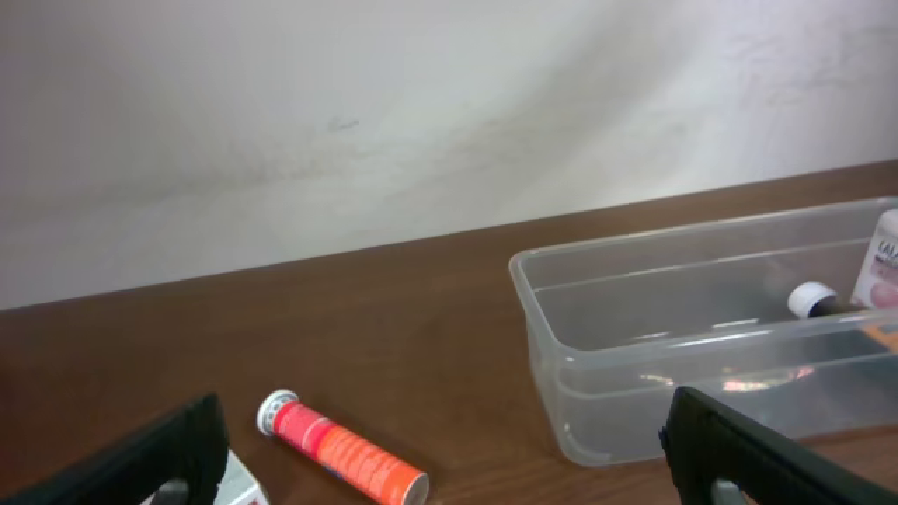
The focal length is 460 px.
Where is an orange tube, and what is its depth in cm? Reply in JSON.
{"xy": [343, 449], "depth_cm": 29.2}
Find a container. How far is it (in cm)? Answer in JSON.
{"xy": [550, 344], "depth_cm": 25.3}
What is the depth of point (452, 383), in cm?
36.9
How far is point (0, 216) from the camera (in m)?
0.559
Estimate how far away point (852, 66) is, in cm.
62.3
